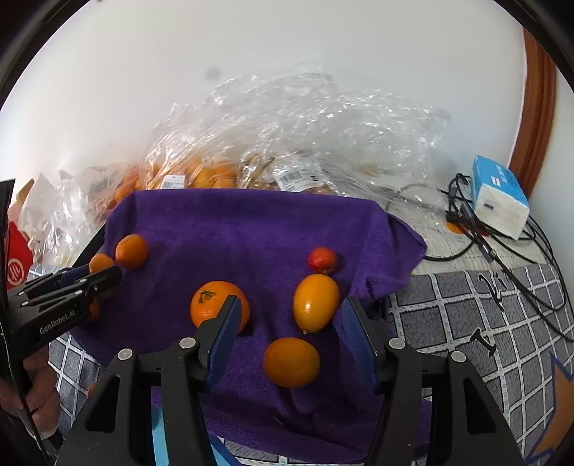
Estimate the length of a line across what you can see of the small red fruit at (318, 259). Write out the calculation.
Physical size ≈ 2.3 cm
Opposite edges: (307, 257), (336, 263)
Size in pixels = sqrt((336 - 307)^2 + (263 - 257)^2) = 30 px
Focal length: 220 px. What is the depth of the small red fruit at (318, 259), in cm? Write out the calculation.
Distance from the camera = focal length * physical size / size in pixels = 220 * 2.3 / 30 = 16.9 cm
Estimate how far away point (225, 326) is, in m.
0.08
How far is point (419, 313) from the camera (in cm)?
15.2
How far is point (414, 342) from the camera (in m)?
0.14
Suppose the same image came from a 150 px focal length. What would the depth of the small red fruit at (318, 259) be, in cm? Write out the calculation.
Distance from the camera = focal length * physical size / size in pixels = 150 * 2.3 / 30 = 11.5 cm
